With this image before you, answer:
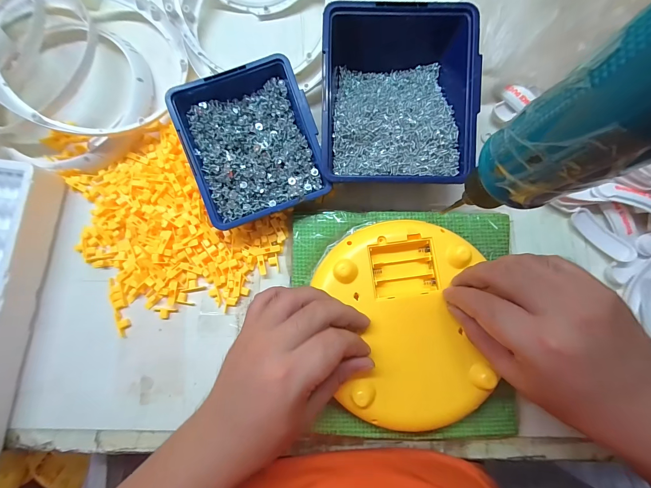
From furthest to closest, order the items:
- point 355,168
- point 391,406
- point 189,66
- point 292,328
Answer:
point 189,66
point 355,168
point 391,406
point 292,328

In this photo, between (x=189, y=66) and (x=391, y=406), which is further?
(x=189, y=66)

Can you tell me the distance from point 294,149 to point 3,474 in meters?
1.031

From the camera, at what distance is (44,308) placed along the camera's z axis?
0.999ft

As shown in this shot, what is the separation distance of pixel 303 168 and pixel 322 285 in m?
0.116

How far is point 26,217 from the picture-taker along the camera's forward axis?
284 millimetres

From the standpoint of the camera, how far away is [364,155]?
0.920ft

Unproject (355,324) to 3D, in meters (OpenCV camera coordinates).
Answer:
(0.023, 0.064, 0.229)

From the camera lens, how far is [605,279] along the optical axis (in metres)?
0.306

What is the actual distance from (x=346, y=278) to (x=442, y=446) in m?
0.202

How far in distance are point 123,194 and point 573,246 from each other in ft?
1.601

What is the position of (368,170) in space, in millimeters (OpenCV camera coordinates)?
(41, -71, 278)

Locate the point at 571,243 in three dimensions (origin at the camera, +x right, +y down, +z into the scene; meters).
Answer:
(0.267, -0.001, 0.315)

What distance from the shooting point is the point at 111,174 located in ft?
1.050

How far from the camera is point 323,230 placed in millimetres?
302

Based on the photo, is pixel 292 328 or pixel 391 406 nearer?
pixel 292 328

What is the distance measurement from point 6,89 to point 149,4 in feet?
0.562

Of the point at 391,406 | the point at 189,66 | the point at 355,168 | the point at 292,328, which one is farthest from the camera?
the point at 189,66

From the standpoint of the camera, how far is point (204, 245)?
0.303 meters

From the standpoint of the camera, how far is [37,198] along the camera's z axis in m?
0.293

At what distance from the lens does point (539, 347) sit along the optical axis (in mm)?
170

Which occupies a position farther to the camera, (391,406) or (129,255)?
(129,255)
